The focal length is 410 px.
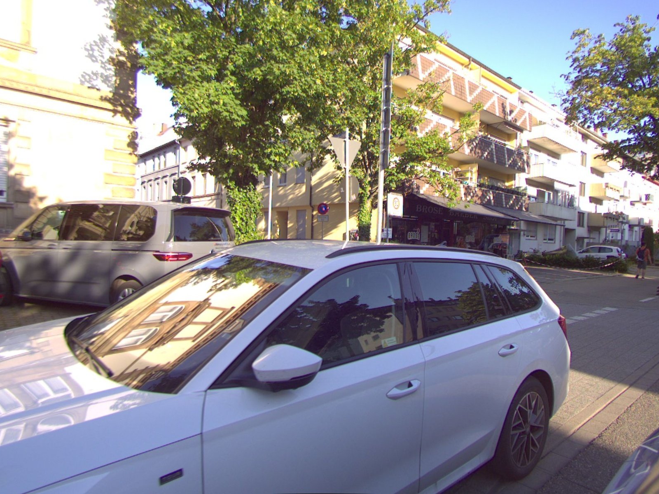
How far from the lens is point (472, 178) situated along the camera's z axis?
2360 cm

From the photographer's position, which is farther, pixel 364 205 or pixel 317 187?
pixel 317 187

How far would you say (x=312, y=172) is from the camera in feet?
78.4

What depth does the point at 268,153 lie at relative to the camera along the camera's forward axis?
405 inches

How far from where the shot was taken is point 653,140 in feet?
54.0

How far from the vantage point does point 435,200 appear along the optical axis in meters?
17.9

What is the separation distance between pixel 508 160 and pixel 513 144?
4.07 meters

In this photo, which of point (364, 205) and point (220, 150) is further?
point (364, 205)

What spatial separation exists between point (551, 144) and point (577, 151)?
22.2 ft

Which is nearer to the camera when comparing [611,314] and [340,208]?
[611,314]

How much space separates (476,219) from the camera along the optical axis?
2517cm

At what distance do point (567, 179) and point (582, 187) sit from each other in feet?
25.6

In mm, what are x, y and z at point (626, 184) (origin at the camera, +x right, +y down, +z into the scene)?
(32109, -6499, 44611)

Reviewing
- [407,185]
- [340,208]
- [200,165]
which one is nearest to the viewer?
[200,165]

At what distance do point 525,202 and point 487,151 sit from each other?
5.60 meters

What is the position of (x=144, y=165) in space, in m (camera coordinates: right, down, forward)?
(-22.51, -9.55, 49.35)

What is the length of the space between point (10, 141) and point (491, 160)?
23.4 metres

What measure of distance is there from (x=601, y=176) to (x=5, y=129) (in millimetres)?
47961

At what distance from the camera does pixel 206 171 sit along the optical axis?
12457mm

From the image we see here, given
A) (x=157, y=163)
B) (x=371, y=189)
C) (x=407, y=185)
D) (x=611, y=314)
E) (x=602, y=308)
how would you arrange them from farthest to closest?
(x=157, y=163)
(x=371, y=189)
(x=407, y=185)
(x=602, y=308)
(x=611, y=314)

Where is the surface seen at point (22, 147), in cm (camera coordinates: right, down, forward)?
(-736, -229, 968)

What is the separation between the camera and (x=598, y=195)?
135 feet

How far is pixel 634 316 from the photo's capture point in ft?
28.7
